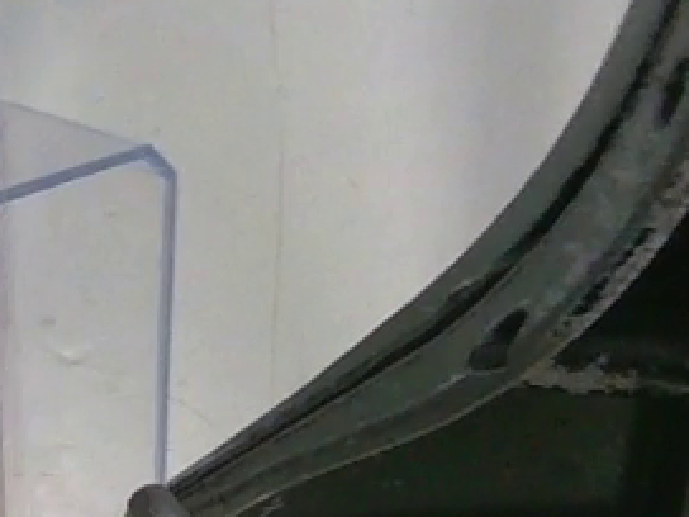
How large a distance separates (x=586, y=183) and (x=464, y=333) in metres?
0.022

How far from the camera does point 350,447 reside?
0.483ft

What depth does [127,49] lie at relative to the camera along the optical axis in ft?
0.712

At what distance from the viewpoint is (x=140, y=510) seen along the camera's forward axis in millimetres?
130

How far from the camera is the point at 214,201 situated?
252 millimetres

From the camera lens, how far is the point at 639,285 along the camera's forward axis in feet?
0.404

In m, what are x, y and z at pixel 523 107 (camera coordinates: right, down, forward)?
(0.049, -0.043, 0.345)

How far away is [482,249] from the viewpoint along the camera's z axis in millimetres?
163

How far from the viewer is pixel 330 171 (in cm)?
28.3

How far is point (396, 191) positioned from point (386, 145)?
0.051 feet

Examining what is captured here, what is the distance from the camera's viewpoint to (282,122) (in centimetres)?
26.2

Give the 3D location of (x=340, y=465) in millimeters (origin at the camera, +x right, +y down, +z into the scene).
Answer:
(-1, 28, 148)

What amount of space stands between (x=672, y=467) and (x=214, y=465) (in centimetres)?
6.6

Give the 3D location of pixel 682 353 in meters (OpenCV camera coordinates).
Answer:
(0.035, 0.011, 0.128)

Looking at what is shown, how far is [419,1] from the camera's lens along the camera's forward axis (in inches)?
11.34
